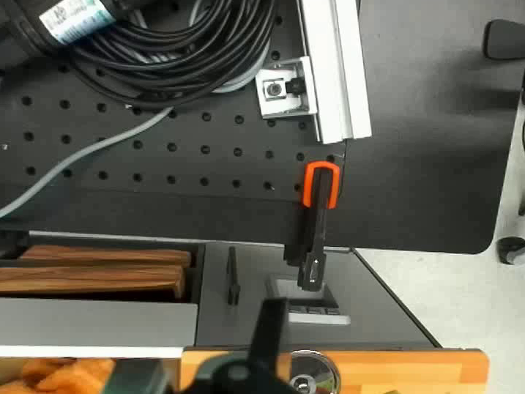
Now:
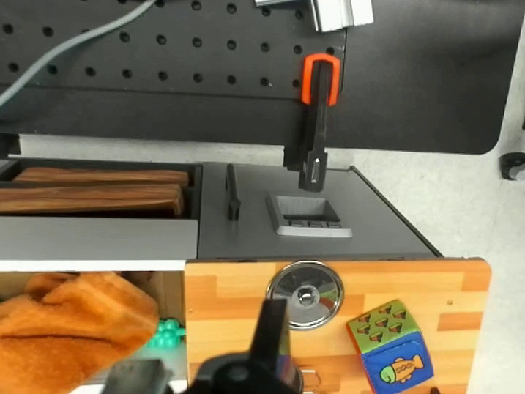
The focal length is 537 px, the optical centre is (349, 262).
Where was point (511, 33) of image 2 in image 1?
[502, 140]
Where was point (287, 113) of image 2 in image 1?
[288, 214]
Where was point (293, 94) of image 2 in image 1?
[294, 197]
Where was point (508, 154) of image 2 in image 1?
[505, 239]
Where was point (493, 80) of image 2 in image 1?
[486, 185]
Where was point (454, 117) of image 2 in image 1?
[449, 219]
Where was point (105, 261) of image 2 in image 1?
[102, 347]
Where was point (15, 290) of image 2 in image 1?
[10, 374]
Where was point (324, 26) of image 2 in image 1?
[325, 138]
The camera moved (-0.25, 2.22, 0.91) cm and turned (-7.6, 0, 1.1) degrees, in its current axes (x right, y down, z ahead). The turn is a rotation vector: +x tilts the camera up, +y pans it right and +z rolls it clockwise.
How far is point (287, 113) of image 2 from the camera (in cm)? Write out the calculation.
In image 1: (288, 214)
Lens distortion: small
Without the rotation = (288, 214) rotated by (7.6, 0, -1.1) degrees = (285, 142)
Shift in y = 142 − 113 = 29 px
Pixels from centre = 142 − 262 = -120 px
Depth = (focal length × move down − pixels from centre × move ahead) / shift = (537 × 2.22 − (-120) × 0.91) / 29 = (1192.14 − (-109.2)) / 29 = 1301.34 / 29 = 44.9 cm
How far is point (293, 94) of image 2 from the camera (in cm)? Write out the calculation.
In image 1: (294, 197)
Lens distortion: small
Without the rotation = (294, 197) rotated by (7.6, 0, -1.1) degrees = (291, 124)
Shift in y = 124 − 94 = 30 px
Pixels from centre = 124 − 262 = -138 px
Depth = (focal length × move down − pixels from centre × move ahead) / shift = (537 × 2.22 − (-138) × 0.91) / 30 = (1192.14 − (-125.58)) / 30 = 1317.72 / 30 = 43.9 cm
